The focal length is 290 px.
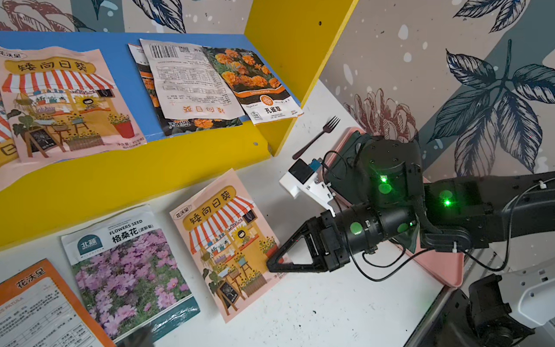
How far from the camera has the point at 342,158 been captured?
71.2 cm

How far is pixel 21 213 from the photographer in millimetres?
399

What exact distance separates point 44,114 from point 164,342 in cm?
28.3

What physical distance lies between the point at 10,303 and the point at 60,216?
0.106 m

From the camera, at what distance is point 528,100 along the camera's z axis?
59.9cm

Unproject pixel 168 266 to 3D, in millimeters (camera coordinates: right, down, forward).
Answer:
(-150, 121, 421)

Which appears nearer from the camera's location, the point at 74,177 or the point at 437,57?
the point at 74,177

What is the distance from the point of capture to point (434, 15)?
0.692 meters

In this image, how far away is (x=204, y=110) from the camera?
416mm

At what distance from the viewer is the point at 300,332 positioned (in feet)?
1.454

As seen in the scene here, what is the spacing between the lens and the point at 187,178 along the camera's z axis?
521 millimetres

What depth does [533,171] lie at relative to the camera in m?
0.627

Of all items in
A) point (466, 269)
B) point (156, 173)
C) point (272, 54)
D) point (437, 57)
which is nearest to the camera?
point (156, 173)

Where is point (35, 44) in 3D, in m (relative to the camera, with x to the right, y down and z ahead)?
(-0.304, -0.153, 0.390)

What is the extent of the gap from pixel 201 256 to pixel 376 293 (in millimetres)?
323

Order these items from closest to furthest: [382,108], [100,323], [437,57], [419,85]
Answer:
[100,323] → [437,57] → [419,85] → [382,108]

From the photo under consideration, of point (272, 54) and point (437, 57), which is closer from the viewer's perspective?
point (272, 54)

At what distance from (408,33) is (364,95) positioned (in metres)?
0.204

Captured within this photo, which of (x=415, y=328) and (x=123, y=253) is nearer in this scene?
(x=123, y=253)

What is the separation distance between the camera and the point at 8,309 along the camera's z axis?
0.343m

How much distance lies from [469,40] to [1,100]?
32.81 inches

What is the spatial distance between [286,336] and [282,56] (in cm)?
44.3

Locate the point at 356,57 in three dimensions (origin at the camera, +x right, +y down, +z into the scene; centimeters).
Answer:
(24.6, -33.5, 88.4)
